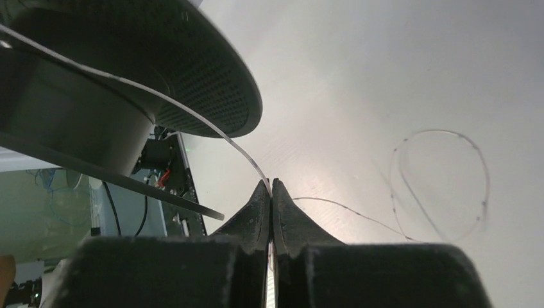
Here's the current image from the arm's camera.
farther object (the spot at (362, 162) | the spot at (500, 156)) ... The spot at (362, 162)
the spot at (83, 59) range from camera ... 12.5 cm
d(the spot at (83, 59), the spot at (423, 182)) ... 27.8 cm
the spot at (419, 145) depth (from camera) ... 27.0 cm
